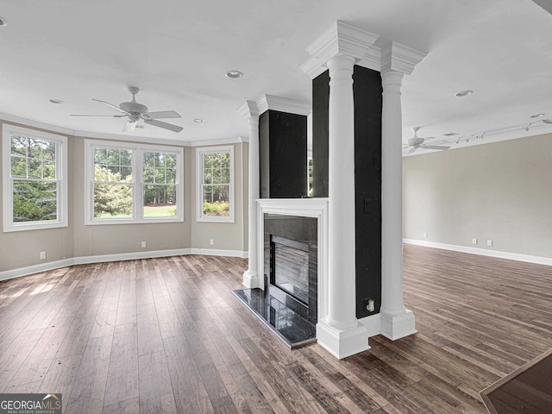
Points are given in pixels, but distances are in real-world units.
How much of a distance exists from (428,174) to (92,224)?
8.60 meters

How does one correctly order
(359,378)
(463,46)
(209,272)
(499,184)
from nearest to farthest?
(359,378)
(463,46)
(209,272)
(499,184)

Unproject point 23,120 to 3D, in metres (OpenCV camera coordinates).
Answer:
(-4.44, -1.52, 5.00)

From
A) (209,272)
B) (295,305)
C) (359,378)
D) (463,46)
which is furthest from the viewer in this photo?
(209,272)

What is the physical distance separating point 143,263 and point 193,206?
1.76 metres

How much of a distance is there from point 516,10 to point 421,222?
6869 mm

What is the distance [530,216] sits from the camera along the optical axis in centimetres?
603

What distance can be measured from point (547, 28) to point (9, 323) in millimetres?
5961

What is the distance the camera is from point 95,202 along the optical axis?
6168mm

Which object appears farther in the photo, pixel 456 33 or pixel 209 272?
pixel 209 272

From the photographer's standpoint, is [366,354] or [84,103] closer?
[366,354]

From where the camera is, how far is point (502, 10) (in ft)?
7.14

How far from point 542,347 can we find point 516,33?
9.21ft

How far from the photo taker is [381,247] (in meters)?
2.86

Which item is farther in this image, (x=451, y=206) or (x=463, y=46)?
(x=451, y=206)

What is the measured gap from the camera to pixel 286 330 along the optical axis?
9.56 ft

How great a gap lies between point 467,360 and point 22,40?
4.75 m

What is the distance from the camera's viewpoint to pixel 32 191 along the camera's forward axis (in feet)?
17.3

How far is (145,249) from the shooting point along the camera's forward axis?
6.64 metres

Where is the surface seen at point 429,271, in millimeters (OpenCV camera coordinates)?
(2885, 1204, 5324)

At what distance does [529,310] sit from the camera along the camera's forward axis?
3.41 meters

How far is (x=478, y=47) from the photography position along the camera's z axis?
8.83ft

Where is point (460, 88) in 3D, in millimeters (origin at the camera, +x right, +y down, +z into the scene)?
(2405, -1549, 3711)
